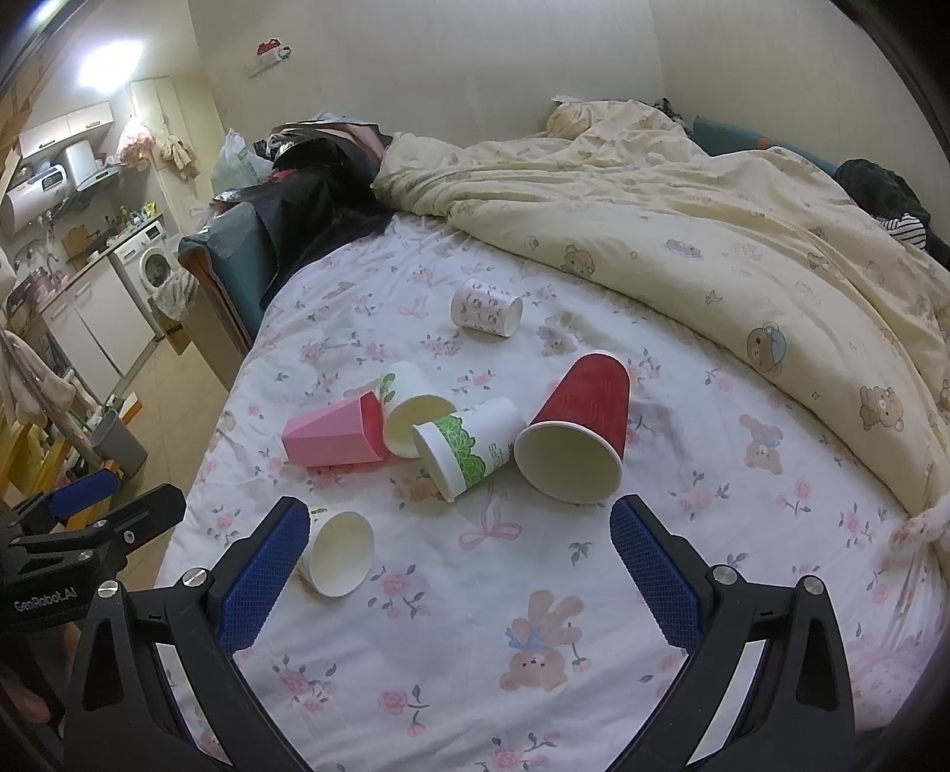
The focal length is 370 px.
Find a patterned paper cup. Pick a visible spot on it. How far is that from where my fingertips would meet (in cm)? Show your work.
Where the fingertips would meet: at (463, 495), depth ≈ 12.9 cm
Patterned paper cup: at (463, 446), depth ≈ 27.6 cm
Ahead = object depth - fingertip depth = 27.6 - 12.9 = 14.7 cm
Right of the fingertips ≈ 0.1 cm
Down from the fingertips ≈ 0.3 cm
Distance = √(ahead² + right² + down²) = √(14.7² + 0.1² + 0.3²) = 14.7 cm
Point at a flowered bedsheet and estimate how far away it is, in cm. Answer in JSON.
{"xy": [499, 639], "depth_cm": 21.5}
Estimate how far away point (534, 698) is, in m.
0.173
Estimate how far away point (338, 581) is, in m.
0.254
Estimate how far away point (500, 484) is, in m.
0.310
